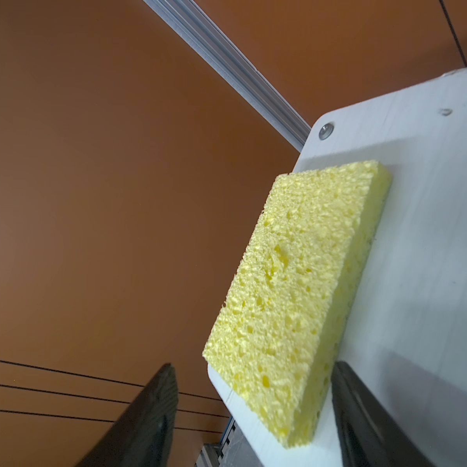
Query: Need the left-right offset of the bright yellow sponge at pixel x=274, y=341 wrt the fingertips.
Result: 1.1cm to the right
Query: What forward distance along the gripper's axis separates the fingertips from the bright yellow sponge at pixel x=274, y=341?
(1) 0.6cm (2) 1.3cm (3) 5.4cm (4) 2.6cm
Result: 4
